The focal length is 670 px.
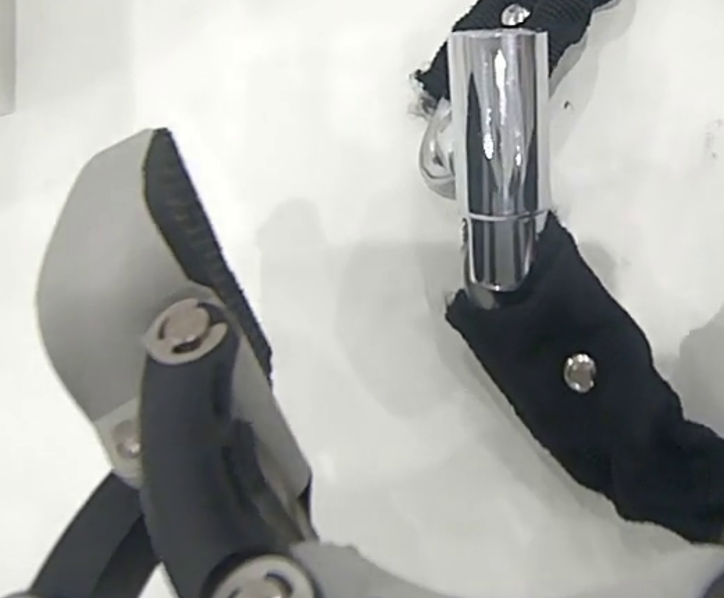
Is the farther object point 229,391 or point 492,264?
point 492,264

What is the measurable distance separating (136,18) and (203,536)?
0.15m

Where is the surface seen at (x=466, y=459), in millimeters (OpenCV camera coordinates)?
(22, 34, 147)

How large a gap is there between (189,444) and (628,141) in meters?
0.11

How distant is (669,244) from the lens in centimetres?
13.4

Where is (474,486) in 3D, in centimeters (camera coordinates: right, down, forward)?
(2.4, 3.9, 14.7)

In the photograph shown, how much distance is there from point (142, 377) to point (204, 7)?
0.12m

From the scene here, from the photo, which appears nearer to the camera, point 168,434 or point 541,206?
point 168,434

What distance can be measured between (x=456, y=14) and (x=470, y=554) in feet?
0.39

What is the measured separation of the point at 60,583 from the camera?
0.09 meters

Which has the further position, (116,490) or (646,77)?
(646,77)

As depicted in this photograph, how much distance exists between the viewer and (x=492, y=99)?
113 mm

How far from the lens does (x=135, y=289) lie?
0.09 meters

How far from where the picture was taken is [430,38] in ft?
0.50

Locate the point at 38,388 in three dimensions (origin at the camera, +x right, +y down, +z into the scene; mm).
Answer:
(-74, 20, 179)

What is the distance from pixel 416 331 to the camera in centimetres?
15.2

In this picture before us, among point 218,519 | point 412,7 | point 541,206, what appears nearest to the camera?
point 218,519

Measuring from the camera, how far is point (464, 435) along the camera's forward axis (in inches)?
5.81

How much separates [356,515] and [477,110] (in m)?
0.09

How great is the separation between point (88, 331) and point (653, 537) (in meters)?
0.11

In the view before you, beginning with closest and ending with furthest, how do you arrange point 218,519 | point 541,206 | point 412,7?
point 218,519 < point 541,206 < point 412,7

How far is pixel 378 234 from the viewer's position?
0.15 m

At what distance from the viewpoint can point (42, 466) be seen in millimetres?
178
